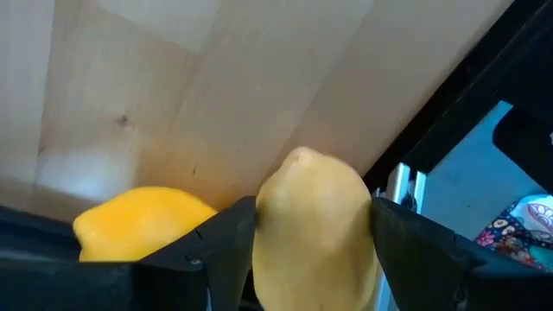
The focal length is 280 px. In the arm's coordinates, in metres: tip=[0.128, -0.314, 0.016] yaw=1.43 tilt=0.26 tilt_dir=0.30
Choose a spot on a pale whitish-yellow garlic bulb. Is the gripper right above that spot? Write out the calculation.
Pale whitish-yellow garlic bulb: pixel (315, 219)
Spot straight below the gripper: (304, 207)
Gap right in the image ≈ 0.003 m
Gap up in the image ≈ 0.002 m
Image right, in the arm's axes = (cos(yaw), sin(yaw)) = (cos(1.43), sin(1.43)) = (0.140, 0.990)
Image up, in the arm's axes = (-sin(yaw), cos(yaw)) = (-0.990, 0.140)
Move = gap right × image right + gap up × image up = 0.003 × (0.140, 0.990) + 0.002 × (-0.990, 0.140) = (-0.002, 0.003) m
New position = tip + move = (0.128, -0.314) + (-0.002, 0.003) = (0.126, -0.311) m
Distance to move = √((-0.002)² + 0.003²) = 0.004 m
Lined up (within 0.02 m)? 0.004 < 0.02, so yes
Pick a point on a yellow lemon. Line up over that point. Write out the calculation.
Yellow lemon: pixel (138, 218)
Spot straight below the gripper: (304, 207)
Gap right in the image ≈ -0.063 m
Gap up in the image ≈ -0.002 m
Image right, in the arm's axes = (cos(yaw), sin(yaw)) = (cos(1.43), sin(1.43)) = (0.140, 0.990)
Image up, in the arm's axes = (-sin(yaw), cos(yaw)) = (-0.990, 0.140)
Move = gap right × image right + gap up × image up = -0.063 × (0.140, 0.990) + (-0.002) × (-0.990, 0.140) = (-0.007, -0.063) m
New position = tip + move = (0.128, -0.314) + (-0.007, -0.063) = (0.121, -0.377) m
Distance to move = √((-0.007)² + (-0.063)²) = 0.063 m
Already lined up (within 0.02 m)? 0.063 ≥ 0.02, so no
